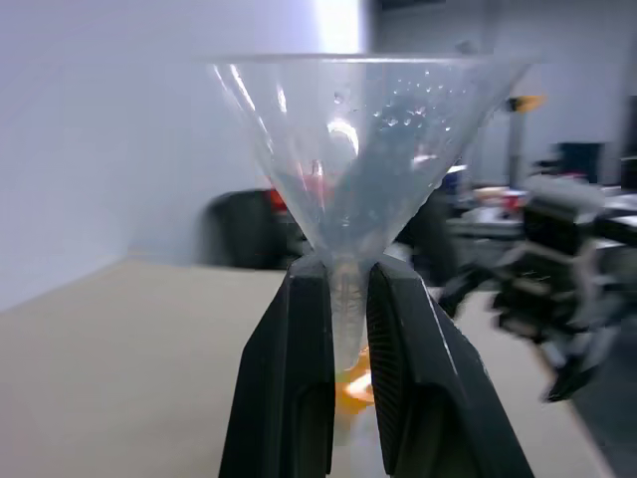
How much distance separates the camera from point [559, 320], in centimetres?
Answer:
24.9 cm.
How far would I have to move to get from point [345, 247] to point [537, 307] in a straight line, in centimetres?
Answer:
21.8 cm.
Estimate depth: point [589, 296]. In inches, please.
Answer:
9.4 in.
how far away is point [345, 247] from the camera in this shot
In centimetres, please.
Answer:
8.9 cm.
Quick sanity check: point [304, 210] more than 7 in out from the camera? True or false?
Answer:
False.
